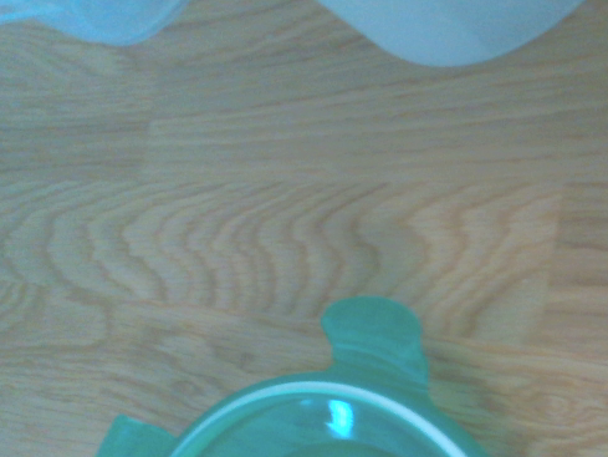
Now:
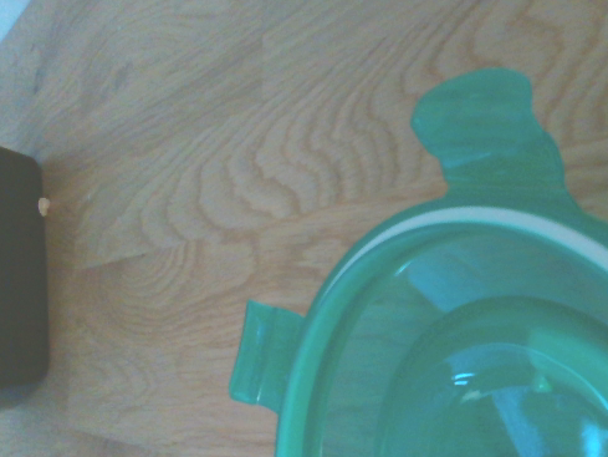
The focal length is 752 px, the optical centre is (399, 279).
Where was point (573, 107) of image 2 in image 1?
[428, 308]
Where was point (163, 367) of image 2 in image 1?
out of view
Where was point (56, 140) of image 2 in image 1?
out of view
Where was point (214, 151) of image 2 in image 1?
[74, 206]
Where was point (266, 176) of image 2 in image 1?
[133, 253]
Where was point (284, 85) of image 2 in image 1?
[166, 178]
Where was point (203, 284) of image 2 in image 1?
[39, 330]
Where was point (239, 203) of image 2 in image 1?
[97, 267]
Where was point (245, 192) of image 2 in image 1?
[106, 259]
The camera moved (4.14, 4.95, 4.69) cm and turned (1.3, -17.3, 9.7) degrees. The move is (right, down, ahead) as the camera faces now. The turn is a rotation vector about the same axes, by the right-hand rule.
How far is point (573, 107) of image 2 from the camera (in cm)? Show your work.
Same point in image 1: (428, 308)
Lens distortion: small
Corrected for the turn = (428, 308) rotated by (-1.3, 17.3, -9.7) degrees = (671, 302)
Shift in y = 302 - 107 = 195 px
Pixels from centre = 302 - 279 = 23 px
Depth = (focal length · move down - pixels from centre · move ahead) / shift = (752 · 4.95 - 23 · 4.69) / 195 = (3722.4 - 107.87) / 195 = 3614.53 / 195 = 18.5 cm
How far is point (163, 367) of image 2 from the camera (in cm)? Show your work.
Same point in image 1: out of view, so can't triangulate
Depth ≈ 38.0 cm
